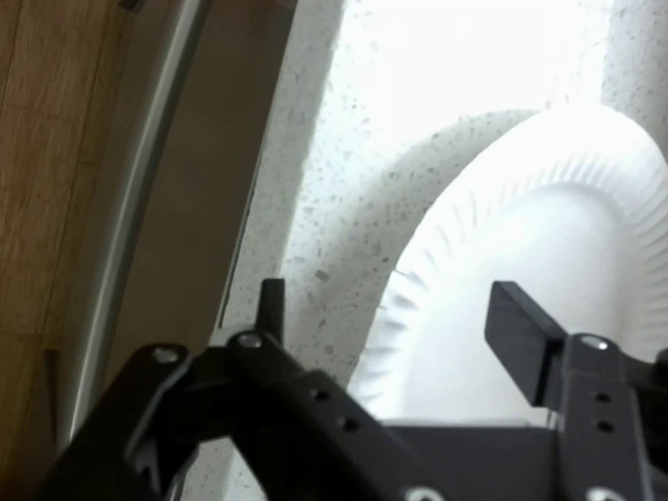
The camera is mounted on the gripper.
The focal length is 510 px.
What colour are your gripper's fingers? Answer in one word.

Black

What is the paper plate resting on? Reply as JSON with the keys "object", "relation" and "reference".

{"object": "paper plate", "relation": "on", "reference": "speckled counter"}

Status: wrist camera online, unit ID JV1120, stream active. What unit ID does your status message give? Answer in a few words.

Unit ID JV1120

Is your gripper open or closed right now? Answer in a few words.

It is open.

Give the 3D distance separating the white plate at (529,264) and point (616,225). I need it in inches.

approximately 2.3 inches

I need the actual distance from the speckled counter at (317,236) to point (26,191), not the on-screen one. I need it in inches.

approximately 33.3 inches

